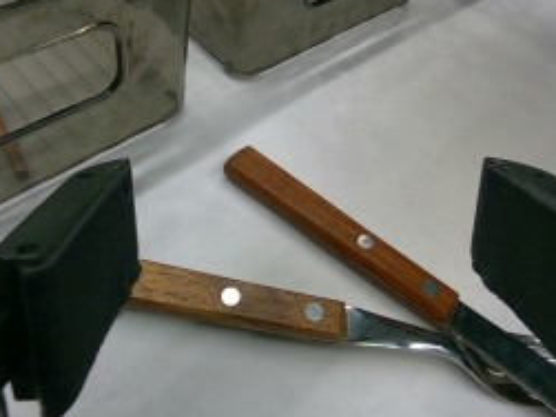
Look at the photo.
Operator: Tell which is farther away: the fork at (207,298) or the wooden handle at (253,171). Reply in plain English.
Robot: As for the fork at (207,298) and the wooden handle at (253,171), the farther away is the wooden handle.
Operator: Not the length, the width: how wide is the wooden handle at (253,171) in mm? Reply in plain English.
Robot: The estimated width of the wooden handle at (253,171) is 14 millimetres.
Operator: The wooden handle at (253,171) — how long is it in mm? Reply in plain English.
Robot: The actual length of the wooden handle at (253,171) is close to 97 millimetres.
